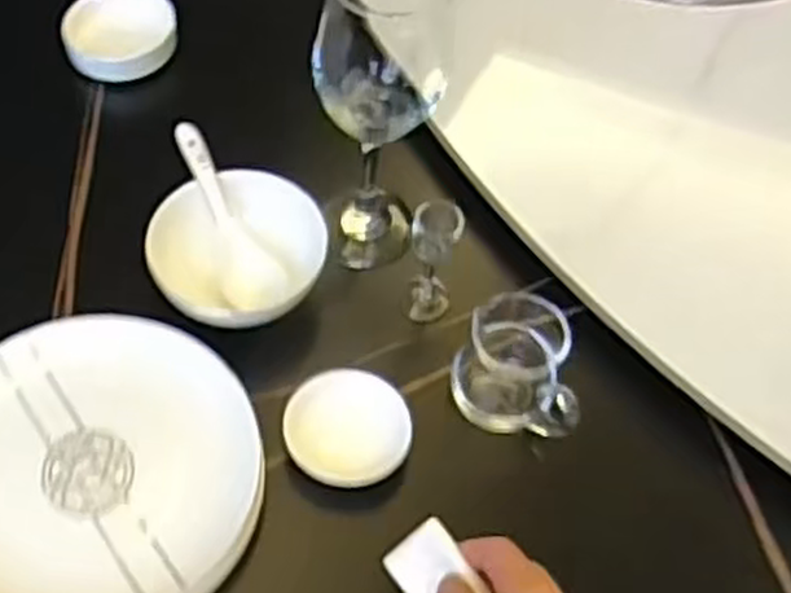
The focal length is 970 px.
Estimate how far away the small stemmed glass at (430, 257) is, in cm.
61.4
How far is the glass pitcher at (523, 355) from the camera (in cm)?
56.8
